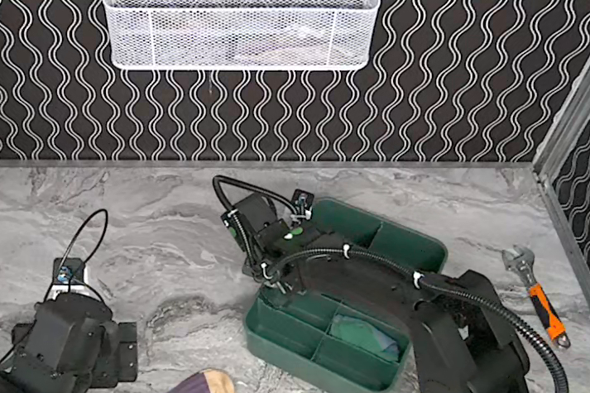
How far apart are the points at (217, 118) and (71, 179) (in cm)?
30.8
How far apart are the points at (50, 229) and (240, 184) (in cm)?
42.4
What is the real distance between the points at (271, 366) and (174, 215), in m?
0.35
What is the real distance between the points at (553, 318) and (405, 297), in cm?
53.8
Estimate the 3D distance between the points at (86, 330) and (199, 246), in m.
0.55
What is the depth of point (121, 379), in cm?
70.8
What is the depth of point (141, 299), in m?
1.04
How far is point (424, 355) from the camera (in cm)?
57.0
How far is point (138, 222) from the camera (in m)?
1.14
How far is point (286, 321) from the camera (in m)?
0.94
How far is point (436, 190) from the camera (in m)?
1.20
